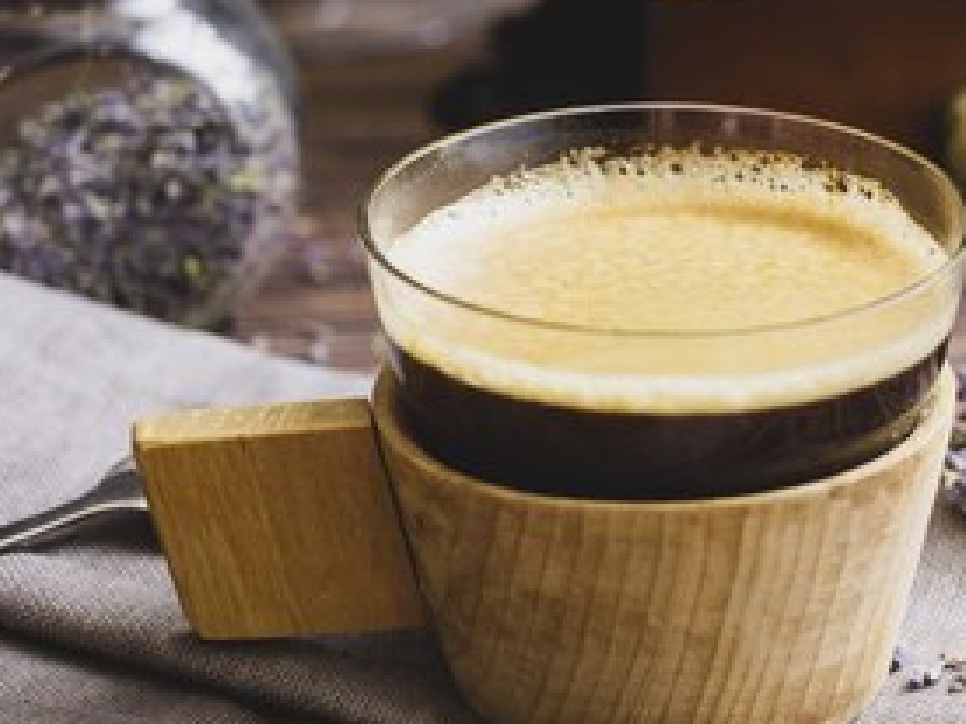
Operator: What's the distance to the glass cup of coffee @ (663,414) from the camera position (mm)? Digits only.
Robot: 552
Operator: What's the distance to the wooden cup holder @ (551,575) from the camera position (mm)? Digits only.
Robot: 566
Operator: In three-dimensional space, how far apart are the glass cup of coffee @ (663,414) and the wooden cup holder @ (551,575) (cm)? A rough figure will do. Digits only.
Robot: 3
